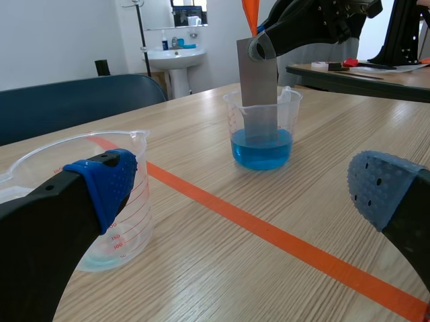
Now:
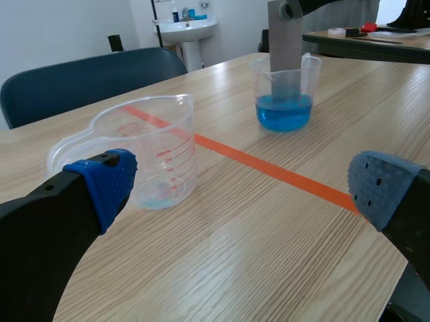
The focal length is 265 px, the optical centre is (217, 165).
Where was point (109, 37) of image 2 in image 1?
[96, 62]
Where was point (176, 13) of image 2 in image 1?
[165, 42]
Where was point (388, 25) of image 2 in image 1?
[368, 61]
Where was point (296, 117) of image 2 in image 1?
[275, 155]
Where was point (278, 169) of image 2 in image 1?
[251, 218]
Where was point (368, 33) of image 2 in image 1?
[350, 68]
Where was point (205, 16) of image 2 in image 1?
[194, 45]
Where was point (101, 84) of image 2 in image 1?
[73, 110]
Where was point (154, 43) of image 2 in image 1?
[142, 69]
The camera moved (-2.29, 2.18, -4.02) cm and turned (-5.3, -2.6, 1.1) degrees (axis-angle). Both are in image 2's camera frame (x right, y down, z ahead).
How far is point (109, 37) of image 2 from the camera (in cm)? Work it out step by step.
In image 1: (96, 62)
Lens distortion: small
Corrected for the turn = (96, 62) rotated by (5.3, 2.6, -1.1) degrees = (103, 37)
Shift in x = 103 - 109 = -6 px, too small to triangulate
Depth by eye ≈ 169.3 cm
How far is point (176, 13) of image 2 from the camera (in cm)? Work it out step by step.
In image 1: (165, 42)
Lens distortion: small
Corrected for the turn = (165, 42) rotated by (5.3, 2.6, -1.1) degrees = (172, 13)
Shift in x = 172 - 176 = -4 px, too small to triangulate
Depth by eye ≈ 235.1 cm
